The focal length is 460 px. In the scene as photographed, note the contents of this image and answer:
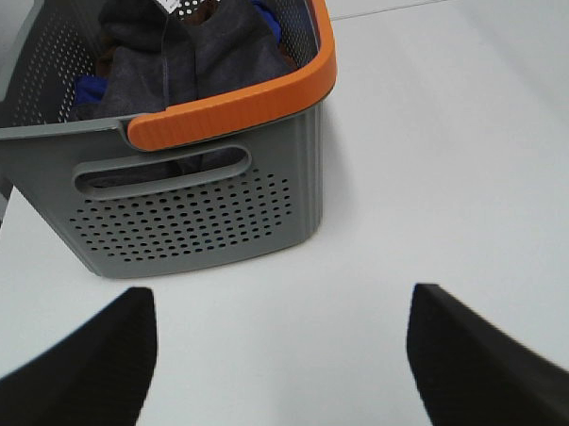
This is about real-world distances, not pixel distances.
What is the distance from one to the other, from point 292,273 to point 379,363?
10.6 centimetres

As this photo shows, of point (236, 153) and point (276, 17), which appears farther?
point (276, 17)

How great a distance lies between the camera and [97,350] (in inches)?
3.41

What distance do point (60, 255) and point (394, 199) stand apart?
13.14 inches

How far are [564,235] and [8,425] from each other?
0.46m

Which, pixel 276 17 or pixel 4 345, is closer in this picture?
pixel 4 345

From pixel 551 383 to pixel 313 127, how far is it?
277 mm

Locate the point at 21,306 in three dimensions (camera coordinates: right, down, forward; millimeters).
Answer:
(-238, 85, 427)

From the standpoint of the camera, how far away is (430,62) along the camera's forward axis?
0.61 meters

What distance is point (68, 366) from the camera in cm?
8.1

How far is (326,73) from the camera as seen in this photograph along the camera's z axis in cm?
29.9

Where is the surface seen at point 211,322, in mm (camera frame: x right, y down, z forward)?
(-62, 93, 399)

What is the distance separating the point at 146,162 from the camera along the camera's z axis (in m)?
0.30

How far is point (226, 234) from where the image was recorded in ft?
1.29

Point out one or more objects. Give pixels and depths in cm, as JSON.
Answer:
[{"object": "towel", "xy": [169, 57], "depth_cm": 48.9}]

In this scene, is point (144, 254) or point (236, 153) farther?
point (144, 254)

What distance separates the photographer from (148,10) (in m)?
0.46

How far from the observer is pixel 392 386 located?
0.35 metres
